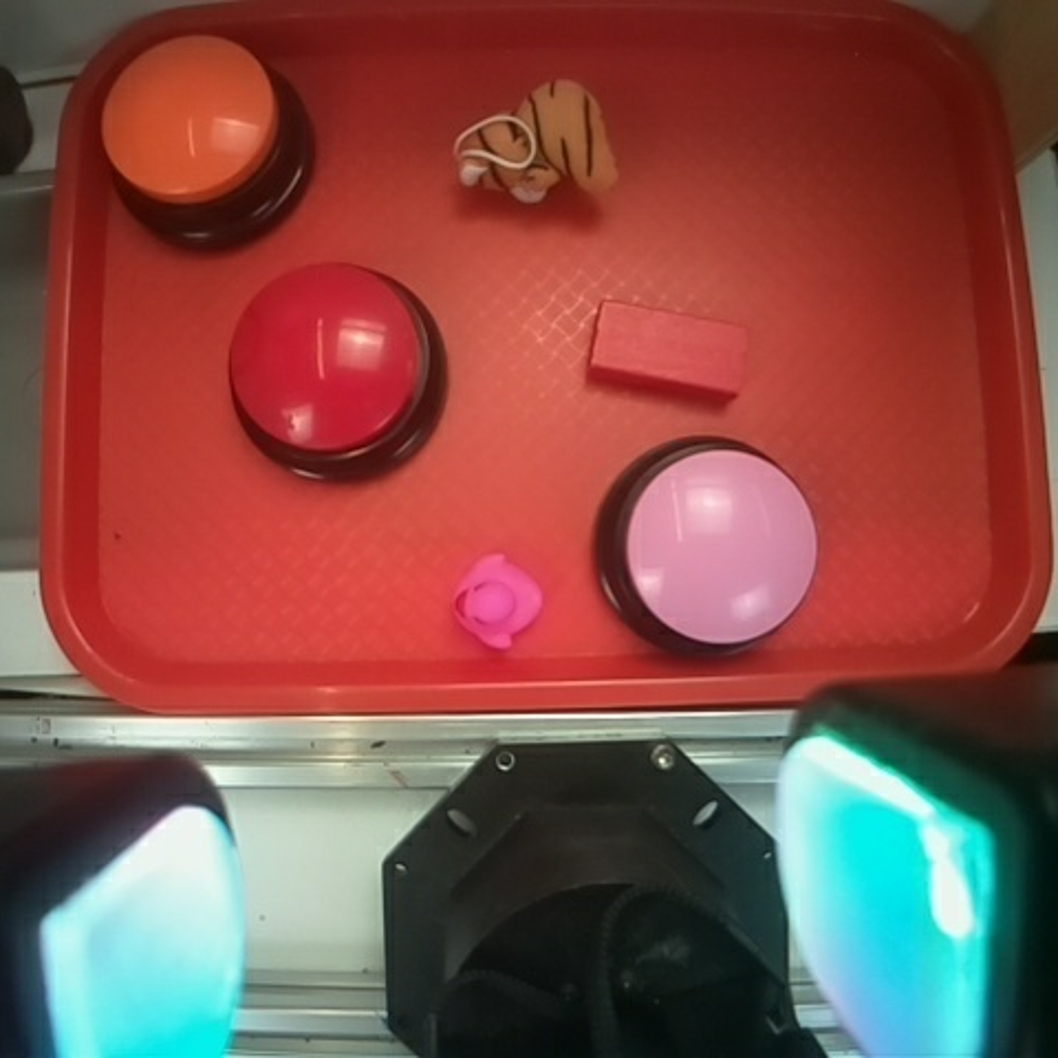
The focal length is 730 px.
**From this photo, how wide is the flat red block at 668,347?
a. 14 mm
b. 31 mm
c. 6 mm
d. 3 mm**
b. 31 mm

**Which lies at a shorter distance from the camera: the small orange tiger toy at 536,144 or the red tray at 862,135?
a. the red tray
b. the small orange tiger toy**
b. the small orange tiger toy

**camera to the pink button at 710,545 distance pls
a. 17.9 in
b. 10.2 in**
b. 10.2 in

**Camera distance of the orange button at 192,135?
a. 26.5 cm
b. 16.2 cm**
a. 26.5 cm

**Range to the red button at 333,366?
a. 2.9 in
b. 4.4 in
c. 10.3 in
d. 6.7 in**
c. 10.3 in

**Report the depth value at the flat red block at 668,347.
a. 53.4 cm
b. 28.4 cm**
b. 28.4 cm

